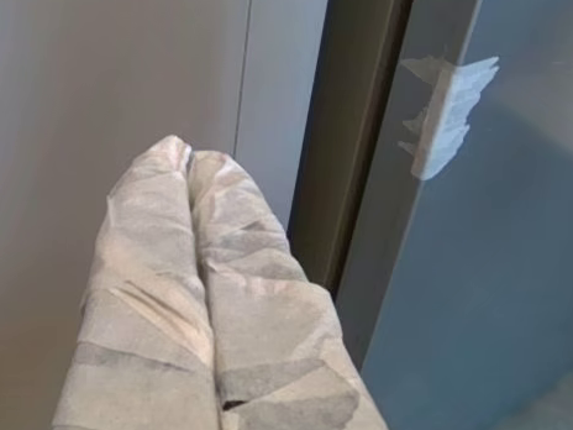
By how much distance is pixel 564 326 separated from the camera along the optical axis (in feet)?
3.532

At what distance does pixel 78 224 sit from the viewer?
0.509 m

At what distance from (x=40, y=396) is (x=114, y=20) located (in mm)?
310

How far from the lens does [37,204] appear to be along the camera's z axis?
471 millimetres

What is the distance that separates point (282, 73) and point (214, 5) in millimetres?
99

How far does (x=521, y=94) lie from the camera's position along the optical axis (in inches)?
24.56

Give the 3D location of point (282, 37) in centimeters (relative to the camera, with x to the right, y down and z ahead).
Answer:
(-0.6, -11.9, 54.9)

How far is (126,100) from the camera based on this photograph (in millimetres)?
477

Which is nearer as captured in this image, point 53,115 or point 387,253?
point 53,115

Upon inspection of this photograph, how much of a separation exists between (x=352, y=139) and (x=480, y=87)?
0.107 m

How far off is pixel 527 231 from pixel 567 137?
0.107 meters

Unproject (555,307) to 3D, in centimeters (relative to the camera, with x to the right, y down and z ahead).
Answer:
(29.6, 10.5, 99.5)

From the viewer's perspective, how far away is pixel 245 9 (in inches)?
20.03

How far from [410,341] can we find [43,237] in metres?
0.412

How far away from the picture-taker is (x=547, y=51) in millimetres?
608

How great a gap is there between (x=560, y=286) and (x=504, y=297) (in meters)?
0.117

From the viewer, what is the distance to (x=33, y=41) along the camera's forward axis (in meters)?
0.400

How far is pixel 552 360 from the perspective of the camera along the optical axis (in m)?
1.131

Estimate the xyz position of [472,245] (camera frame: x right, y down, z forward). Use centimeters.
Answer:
(15.3, 2.6, 73.8)
